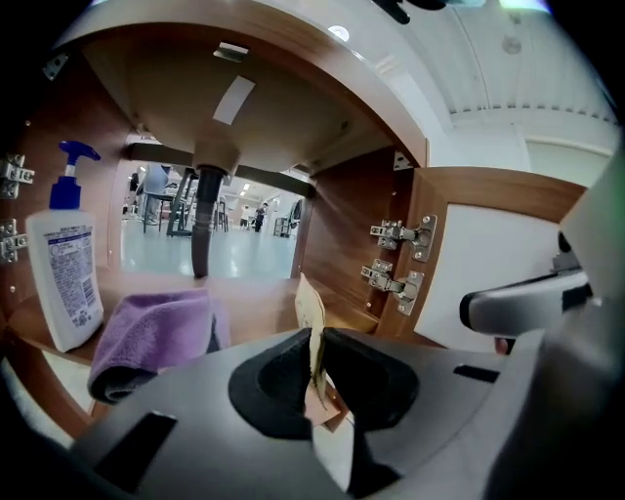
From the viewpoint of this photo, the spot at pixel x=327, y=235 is 14.7 inches away.
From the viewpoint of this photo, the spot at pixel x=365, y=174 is 11.0 inches away.
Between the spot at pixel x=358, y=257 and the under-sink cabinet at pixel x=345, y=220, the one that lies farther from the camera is the under-sink cabinet at pixel x=345, y=220.
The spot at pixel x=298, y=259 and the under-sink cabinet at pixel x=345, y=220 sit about 9.0 inches from each other.
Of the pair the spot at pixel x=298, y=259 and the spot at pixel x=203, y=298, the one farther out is the spot at pixel x=298, y=259.
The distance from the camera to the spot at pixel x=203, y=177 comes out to 6.9 inches.
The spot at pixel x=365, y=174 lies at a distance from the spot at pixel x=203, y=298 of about 13.6 inches.
